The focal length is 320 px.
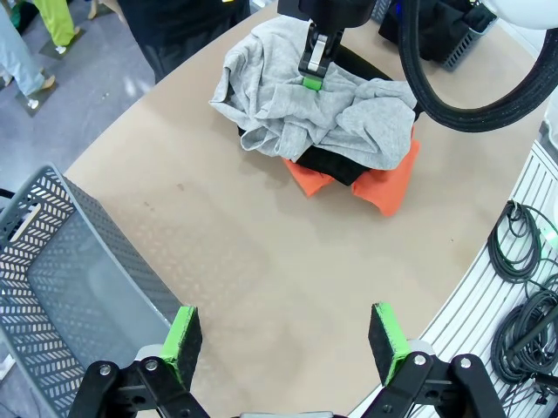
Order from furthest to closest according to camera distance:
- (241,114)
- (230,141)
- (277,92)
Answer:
(230,141)
(241,114)
(277,92)

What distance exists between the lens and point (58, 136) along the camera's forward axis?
1.472 m

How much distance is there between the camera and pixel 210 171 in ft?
1.516

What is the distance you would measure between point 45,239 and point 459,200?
67.7 centimetres

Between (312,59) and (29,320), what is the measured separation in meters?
0.520

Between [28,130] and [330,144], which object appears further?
[28,130]

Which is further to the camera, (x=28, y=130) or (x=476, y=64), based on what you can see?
(x=28, y=130)

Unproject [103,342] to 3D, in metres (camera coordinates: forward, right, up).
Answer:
(0.394, -0.262, -0.198)

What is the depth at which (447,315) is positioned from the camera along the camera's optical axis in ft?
1.758

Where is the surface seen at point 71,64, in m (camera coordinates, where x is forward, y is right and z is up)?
(1.613, -1.372, 0.969)

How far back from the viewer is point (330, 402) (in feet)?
1.239

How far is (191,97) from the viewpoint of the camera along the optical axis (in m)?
0.498

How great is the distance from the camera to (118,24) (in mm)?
1688

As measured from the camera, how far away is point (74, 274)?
420mm

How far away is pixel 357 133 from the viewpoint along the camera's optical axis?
1.126 ft

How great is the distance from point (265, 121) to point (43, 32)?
2.692m

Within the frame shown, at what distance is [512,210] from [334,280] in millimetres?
480

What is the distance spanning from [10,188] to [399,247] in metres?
2.032

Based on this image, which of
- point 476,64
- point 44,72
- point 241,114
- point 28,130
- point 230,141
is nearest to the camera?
point 241,114

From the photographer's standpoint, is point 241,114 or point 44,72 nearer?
point 241,114

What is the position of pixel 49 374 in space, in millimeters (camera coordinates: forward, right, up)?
(304, -310, -222)

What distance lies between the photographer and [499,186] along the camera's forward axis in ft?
1.484

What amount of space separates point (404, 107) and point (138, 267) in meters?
0.386
